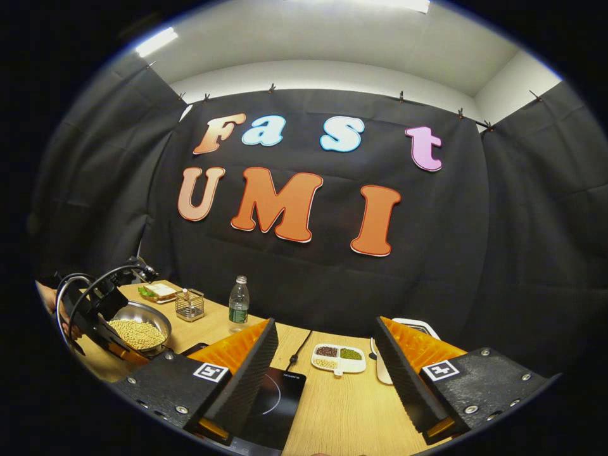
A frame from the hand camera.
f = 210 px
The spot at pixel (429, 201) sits 706 millimetres from the camera.
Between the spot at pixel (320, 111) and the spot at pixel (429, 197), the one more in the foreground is the spot at pixel (429, 197).
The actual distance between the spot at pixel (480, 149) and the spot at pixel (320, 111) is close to 885 millimetres.
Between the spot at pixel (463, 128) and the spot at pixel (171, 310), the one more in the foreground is the spot at pixel (171, 310).
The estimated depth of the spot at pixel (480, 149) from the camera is 702 millimetres.
